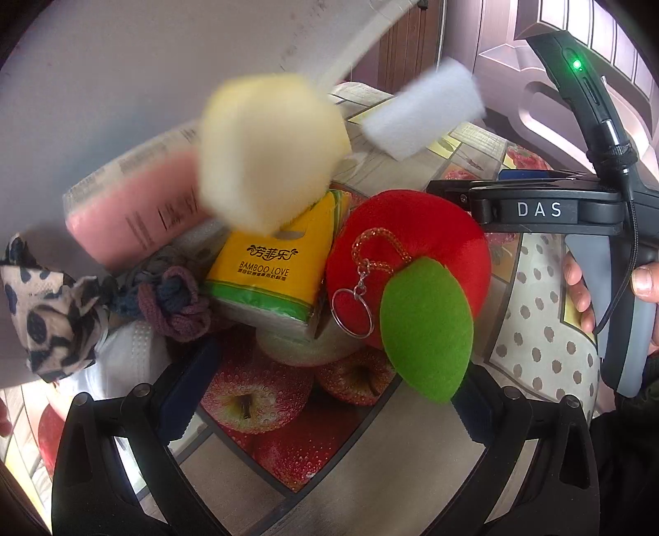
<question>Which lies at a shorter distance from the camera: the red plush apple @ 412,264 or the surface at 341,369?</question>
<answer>The red plush apple @ 412,264</answer>
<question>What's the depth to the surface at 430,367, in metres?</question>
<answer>Approx. 0.067 m</answer>
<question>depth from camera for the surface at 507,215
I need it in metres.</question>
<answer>Approx. 0.089 m</answer>
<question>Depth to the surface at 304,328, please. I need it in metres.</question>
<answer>Approx. 0.096 m</answer>
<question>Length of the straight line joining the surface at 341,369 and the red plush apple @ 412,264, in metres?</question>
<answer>Approx. 0.058 m</answer>
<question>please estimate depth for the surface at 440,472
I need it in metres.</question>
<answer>Approx. 0.077 m</answer>
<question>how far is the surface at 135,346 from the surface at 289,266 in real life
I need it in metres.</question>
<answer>Approx. 0.073 m</answer>
